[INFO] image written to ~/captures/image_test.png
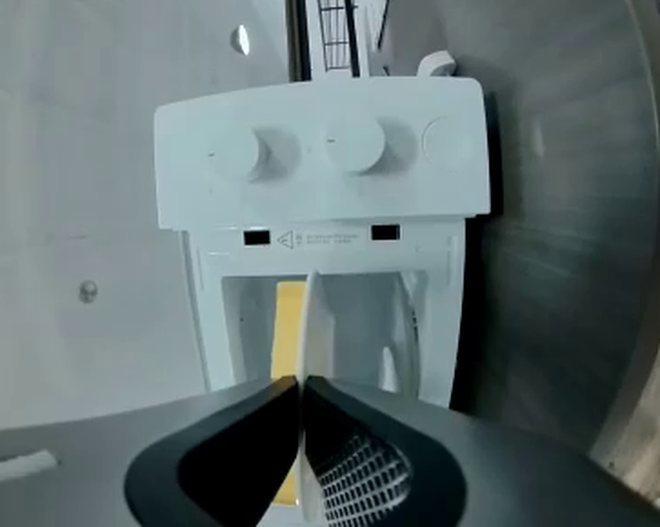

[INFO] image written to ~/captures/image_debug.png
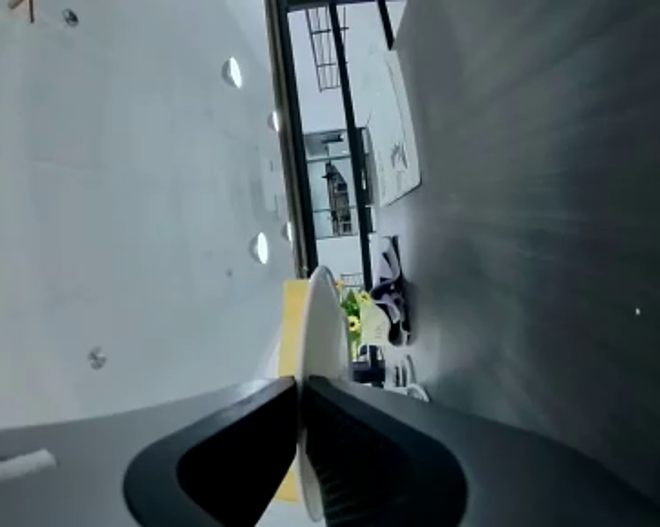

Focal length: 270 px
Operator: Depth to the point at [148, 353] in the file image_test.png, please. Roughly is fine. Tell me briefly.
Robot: Roughly 2.69 metres.
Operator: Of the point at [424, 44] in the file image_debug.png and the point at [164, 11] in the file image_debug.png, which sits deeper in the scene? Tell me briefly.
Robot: The point at [164, 11] in the file image_debug.png, by depth.
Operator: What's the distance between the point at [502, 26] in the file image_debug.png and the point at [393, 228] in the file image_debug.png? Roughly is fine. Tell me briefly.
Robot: It comes to 0.43 metres.
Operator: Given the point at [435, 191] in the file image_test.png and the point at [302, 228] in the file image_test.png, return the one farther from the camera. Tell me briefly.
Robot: The point at [302, 228] in the file image_test.png is further away.
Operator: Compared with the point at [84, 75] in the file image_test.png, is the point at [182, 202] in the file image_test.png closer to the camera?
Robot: yes
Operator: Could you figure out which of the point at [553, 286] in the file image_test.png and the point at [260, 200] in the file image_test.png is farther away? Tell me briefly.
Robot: I'd go with the point at [260, 200] in the file image_test.png.
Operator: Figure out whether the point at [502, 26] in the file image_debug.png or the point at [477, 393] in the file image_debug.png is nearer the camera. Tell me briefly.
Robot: The point at [502, 26] in the file image_debug.png is closer to the camera.
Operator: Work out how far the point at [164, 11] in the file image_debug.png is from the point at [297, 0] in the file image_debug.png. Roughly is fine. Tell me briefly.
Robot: About 3.92 metres apart.
